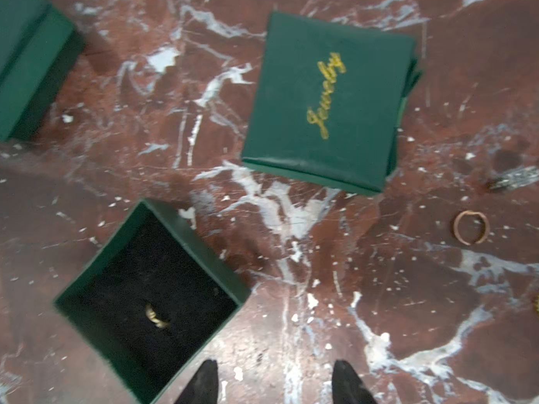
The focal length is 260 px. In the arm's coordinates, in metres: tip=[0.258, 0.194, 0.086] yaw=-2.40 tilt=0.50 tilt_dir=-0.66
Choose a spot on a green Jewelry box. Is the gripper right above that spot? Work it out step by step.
Green Jewelry box: at (156, 294)
Where the gripper would land: (284, 306)
Error right in the picture: about -0.080 m
Error up in the picture: about 0.009 m
Picture right, in the arm's axes = (cos(yaw), sin(yaw)) = (cos(-2.40), sin(-2.40)) = (-0.737, -0.675)
Picture up, in the arm's axes = (-sin(yaw), cos(yaw)) = (0.675, -0.737)
Move = error right * picture right + error up * picture up = -0.080 * (-0.737, -0.675) + 0.009 * (0.675, -0.737) = (0.065, 0.047) m
Goal = tip + move = (0.258, 0.194) + (0.065, 0.047) = (0.323, 0.241) m
Length of the move = sqrt(0.065^2 + 0.047^2) = 0.080 m
Lined up (within 0.02 m)? 0.080 >= 0.02, so no
